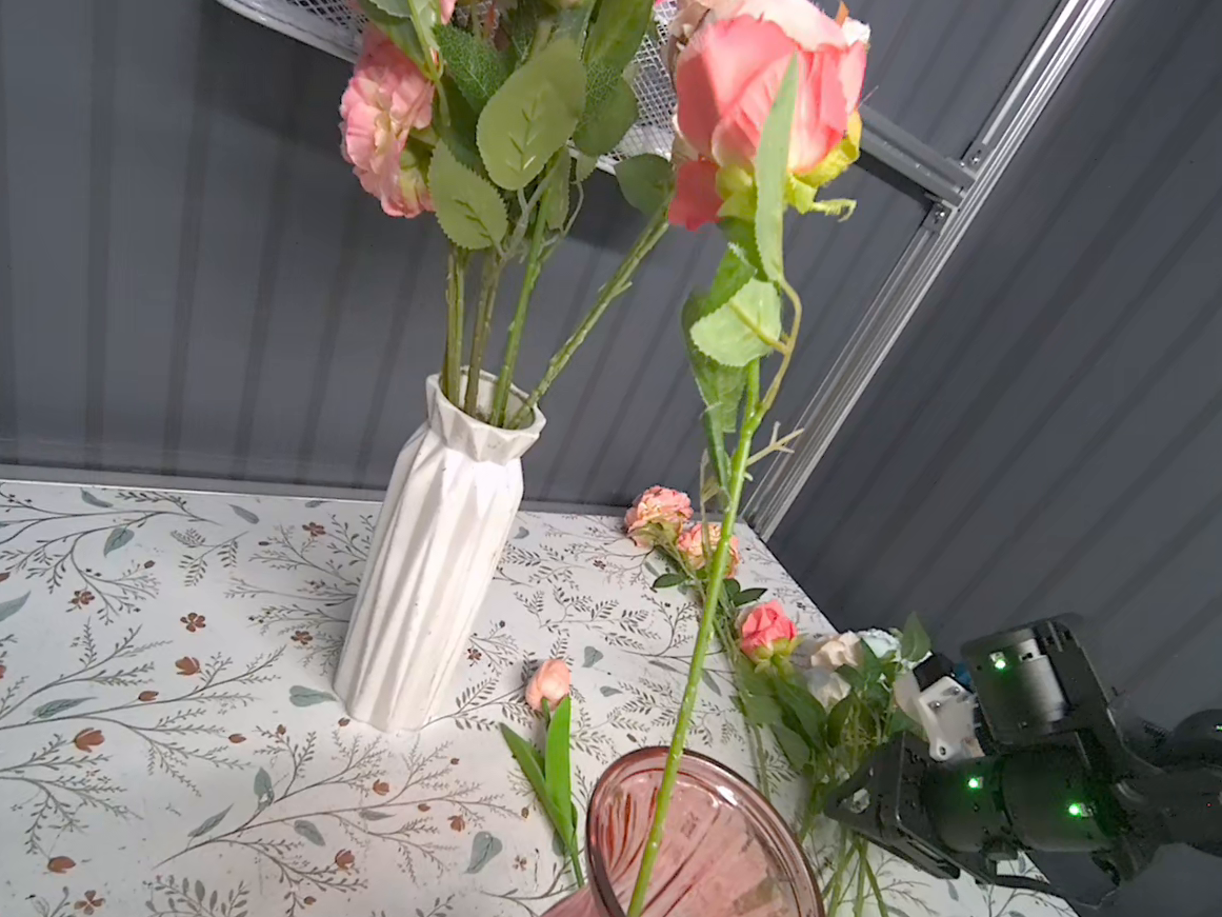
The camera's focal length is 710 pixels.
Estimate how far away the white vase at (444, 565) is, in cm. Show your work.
Real size: about 7.7 cm
Opposite edges: (371, 539), (489, 581)
Size in the image = sqrt((489 - 371)^2 + (581 - 539)^2) = 125 px
Distance = focal length * real size / size in the image = 710 * 7.7 / 125 = 43.7 cm
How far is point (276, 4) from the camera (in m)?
0.400
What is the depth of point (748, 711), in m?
0.690
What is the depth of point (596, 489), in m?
0.900
